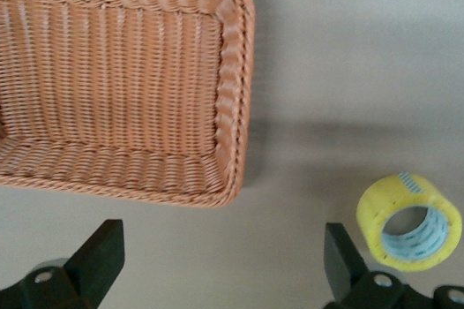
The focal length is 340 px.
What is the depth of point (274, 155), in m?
0.44
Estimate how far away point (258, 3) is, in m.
0.38
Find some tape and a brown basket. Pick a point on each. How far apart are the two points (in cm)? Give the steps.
Tape: at (418, 249), depth ≈ 43.1 cm
Brown basket: at (107, 74), depth ≈ 40.7 cm
Difference in the image plane ≈ 44.3 cm
Depth difference = 43.1 − 40.7 = 2.4 cm
Straight-line distance = √(difference in the image plane² + depth difference²) = √(44.3² + 2.4²) = 44.4 cm
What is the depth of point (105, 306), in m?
0.52
